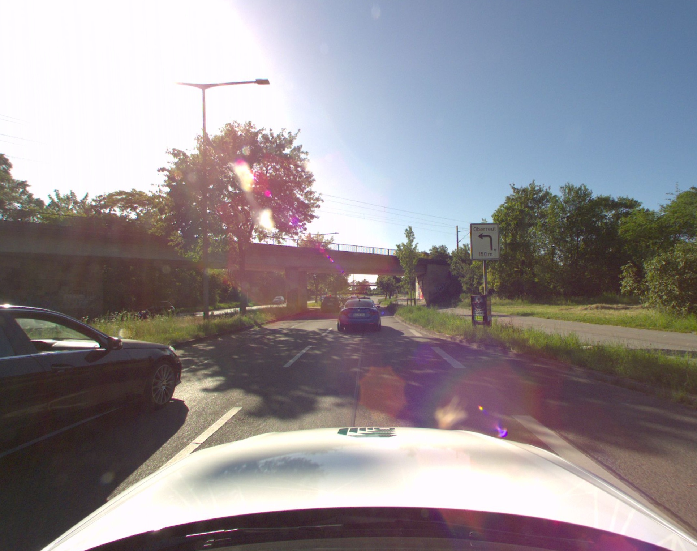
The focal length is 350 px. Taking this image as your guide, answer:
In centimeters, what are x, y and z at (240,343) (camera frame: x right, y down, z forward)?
(-348, 218, 1139)

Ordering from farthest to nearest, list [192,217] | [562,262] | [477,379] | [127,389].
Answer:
[562,262], [192,217], [477,379], [127,389]

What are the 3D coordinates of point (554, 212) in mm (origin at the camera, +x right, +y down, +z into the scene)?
(22124, -6633, 36913)

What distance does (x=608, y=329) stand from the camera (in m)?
11.8

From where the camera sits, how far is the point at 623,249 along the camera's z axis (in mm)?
36048

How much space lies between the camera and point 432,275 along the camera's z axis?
47.5 m

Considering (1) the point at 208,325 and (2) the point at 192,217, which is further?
(2) the point at 192,217

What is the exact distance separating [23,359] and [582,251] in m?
43.8

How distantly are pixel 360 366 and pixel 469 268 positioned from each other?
127 feet

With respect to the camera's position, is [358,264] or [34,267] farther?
[358,264]

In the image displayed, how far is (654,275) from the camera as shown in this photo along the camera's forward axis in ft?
42.3

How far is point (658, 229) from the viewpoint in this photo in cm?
3472

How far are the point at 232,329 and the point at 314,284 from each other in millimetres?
42572

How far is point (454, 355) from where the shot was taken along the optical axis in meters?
8.66

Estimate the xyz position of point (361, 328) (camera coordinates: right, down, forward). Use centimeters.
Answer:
(60, 222, 1454)

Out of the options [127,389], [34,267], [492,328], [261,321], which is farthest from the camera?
[34,267]

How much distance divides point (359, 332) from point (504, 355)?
22.6 feet

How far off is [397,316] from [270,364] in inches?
698

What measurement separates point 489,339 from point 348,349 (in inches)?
163

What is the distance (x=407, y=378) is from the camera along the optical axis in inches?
251

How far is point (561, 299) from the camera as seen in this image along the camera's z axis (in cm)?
3137

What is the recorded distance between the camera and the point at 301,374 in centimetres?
671

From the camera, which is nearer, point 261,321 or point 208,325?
point 208,325
